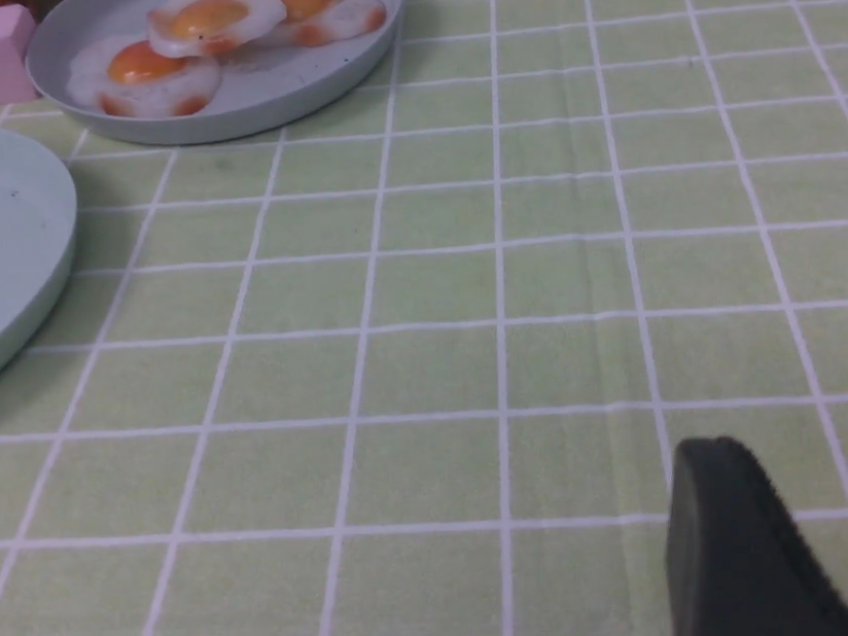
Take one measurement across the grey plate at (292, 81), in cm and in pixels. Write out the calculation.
True span ≈ 19.0 cm
Edge pixels: (33, 79), (403, 0)
Span in the image = √((403 - 33)² + (79 - 0)²) = 378 px
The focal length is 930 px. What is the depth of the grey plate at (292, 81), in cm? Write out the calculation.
Depth = focal length × true span / span in the image = 930 × 19.0 / 378 = 46.7 cm
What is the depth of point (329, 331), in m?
0.334
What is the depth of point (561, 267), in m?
0.345
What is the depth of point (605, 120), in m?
0.408
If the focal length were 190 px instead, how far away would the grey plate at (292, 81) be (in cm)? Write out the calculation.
Depth = focal length × true span / span in the image = 190 × 19.0 / 378 = 9.6 cm
